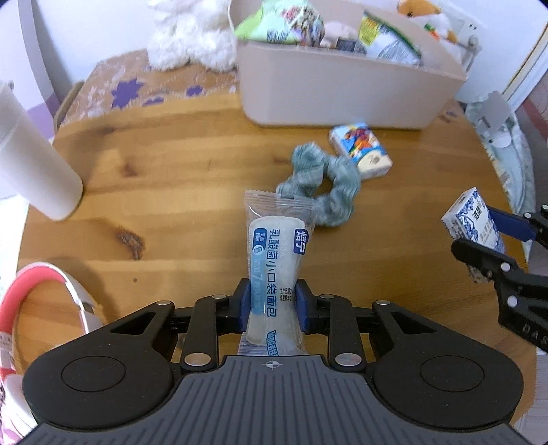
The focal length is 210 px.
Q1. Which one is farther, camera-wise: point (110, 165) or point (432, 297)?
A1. Out of point (110, 165) and point (432, 297), the one further from the camera is point (110, 165).

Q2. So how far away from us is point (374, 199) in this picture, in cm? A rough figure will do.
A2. The distance from the camera to point (374, 199) is 21 cm.

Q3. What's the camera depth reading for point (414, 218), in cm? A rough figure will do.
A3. Looking through the camera, point (414, 218) is about 20 cm away.

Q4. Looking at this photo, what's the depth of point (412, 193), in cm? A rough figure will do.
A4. The scene depth at point (412, 193) is 21 cm.

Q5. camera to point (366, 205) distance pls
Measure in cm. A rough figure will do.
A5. Measured from the camera, point (366, 205) is 21 cm away.

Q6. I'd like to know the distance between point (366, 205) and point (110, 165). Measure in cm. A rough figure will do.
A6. Point (366, 205) and point (110, 165) sit about 31 cm from each other.

